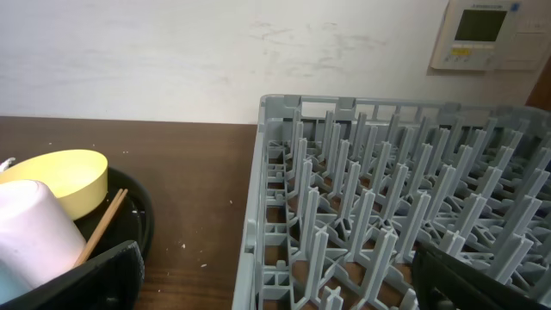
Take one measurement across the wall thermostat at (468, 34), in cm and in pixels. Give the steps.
True size ≈ 13.6 cm
Opposite edges: (440, 33), (513, 36)
Apparent size = √((513 − 440)² + (36 − 33)²) = 73 px
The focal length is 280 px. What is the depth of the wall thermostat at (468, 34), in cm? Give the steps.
Distance from the camera = focal length × true size / apparent size = 280 × 13.6 / 73 = 52.2 cm
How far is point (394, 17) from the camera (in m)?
0.52
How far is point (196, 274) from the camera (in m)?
0.28
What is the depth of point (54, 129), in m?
0.57
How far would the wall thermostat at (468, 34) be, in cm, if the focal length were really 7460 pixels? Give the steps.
Distance from the camera = focal length × true size / apparent size = 7460 × 13.6 / 73 = 1389.8 cm
